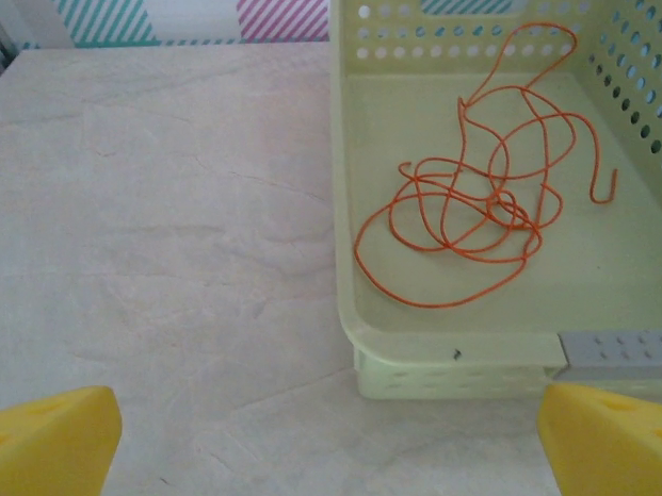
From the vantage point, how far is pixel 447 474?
175 millimetres

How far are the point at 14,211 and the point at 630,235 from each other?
15.13 inches

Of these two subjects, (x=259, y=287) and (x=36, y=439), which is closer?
(x=36, y=439)

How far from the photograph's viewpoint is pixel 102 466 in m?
0.087

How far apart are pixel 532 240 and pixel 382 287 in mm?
96

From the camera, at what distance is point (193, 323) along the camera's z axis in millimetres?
219

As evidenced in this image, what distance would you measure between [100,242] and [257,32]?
277mm

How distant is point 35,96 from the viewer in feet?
1.145

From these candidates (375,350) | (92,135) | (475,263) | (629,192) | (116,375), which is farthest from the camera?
(92,135)

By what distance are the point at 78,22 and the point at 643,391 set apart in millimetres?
530

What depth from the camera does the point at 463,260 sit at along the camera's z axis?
0.777 feet

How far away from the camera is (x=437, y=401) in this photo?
0.193 meters

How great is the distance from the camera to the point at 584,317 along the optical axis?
0.214m

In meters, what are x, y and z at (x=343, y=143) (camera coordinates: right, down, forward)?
(0.005, -0.045, 0.179)

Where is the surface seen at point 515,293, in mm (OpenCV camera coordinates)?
(98, 24, 223)

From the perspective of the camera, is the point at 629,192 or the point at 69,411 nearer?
the point at 69,411

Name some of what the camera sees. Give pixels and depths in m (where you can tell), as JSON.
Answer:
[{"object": "orange cable", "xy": [449, 193]}, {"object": "yellow-green tray", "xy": [448, 366], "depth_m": 0.121}]

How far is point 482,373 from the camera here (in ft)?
0.514
